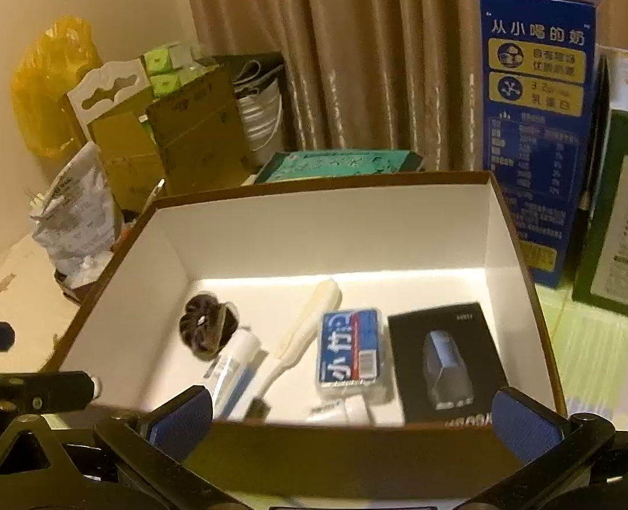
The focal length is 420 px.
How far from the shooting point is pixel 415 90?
1263 mm

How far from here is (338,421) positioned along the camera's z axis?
0.959 ft

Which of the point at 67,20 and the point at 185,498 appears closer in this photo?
the point at 185,498

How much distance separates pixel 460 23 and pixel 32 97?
52.78 inches

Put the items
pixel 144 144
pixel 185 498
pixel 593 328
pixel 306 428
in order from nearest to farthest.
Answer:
pixel 185 498, pixel 306 428, pixel 593 328, pixel 144 144

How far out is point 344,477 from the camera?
0.233 metres

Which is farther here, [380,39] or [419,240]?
[380,39]

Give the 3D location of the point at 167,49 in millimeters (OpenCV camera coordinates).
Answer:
(-456, -629, 1153)

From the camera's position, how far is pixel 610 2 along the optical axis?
780 mm

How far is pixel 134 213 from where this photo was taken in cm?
112.9

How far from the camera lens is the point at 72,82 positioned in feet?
3.747

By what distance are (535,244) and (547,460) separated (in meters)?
0.340

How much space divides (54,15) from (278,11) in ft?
2.732

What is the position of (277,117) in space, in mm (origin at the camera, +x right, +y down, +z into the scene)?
(-132, -480, 1450)

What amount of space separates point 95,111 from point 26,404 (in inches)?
51.89

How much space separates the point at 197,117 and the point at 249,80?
279 mm

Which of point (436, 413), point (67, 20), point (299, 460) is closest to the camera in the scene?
point (299, 460)

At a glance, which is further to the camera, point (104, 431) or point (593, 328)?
point (593, 328)

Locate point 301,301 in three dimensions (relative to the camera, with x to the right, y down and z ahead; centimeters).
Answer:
(-1.3, 4.6, 42.7)

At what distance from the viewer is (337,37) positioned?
4.354 ft

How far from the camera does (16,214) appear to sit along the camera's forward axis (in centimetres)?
132.2

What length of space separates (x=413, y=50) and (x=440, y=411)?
1202 millimetres

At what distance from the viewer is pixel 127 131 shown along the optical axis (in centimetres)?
100.6
